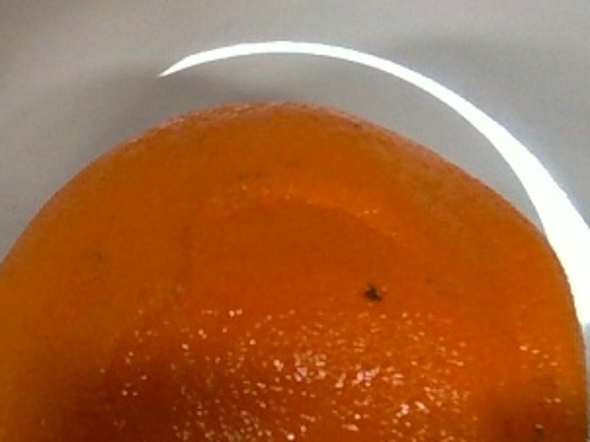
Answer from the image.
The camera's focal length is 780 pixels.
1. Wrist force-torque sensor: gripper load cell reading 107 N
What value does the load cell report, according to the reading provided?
The load cell reports 107 N.
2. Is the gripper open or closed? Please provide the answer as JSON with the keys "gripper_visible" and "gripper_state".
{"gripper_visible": false, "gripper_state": "unknown"}
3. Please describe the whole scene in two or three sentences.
A rounded, orange-coloured object that resembles a citrus fruit fills most of the view, with small bright highlights and a dark speck on its surface. Behind it is a smooth, pale grey background. A bright white curved band arcs across the upper and right-hand parts of that background.
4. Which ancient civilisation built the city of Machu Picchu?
The Inca civilisation
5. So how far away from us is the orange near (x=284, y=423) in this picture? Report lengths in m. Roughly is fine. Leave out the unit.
0.07
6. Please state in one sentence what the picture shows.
The picture shows a close view of an orange-coloured, rounded object resembling an orange fruit against a pale grey surface.
